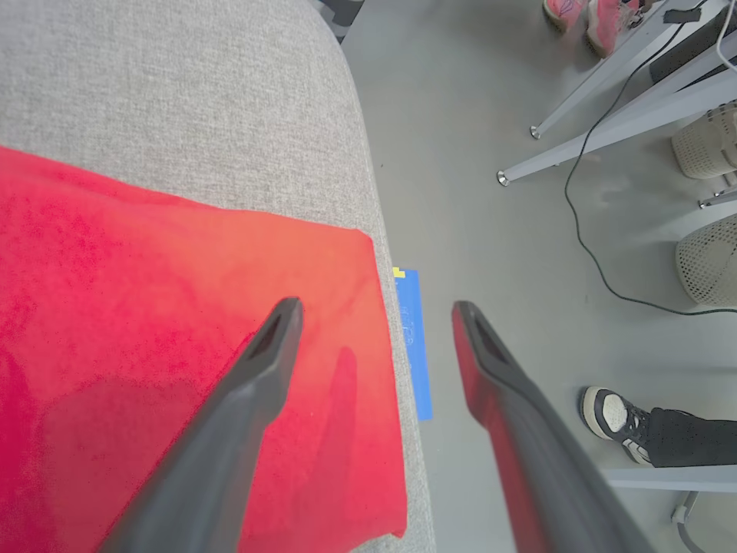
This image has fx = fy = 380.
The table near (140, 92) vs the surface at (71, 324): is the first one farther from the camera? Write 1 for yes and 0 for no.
1

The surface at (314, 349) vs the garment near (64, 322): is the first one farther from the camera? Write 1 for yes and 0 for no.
1

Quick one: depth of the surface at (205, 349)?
16.6 centimetres

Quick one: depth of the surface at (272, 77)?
23.4 centimetres

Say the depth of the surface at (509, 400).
7.6 centimetres

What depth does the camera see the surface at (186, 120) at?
19.1 centimetres

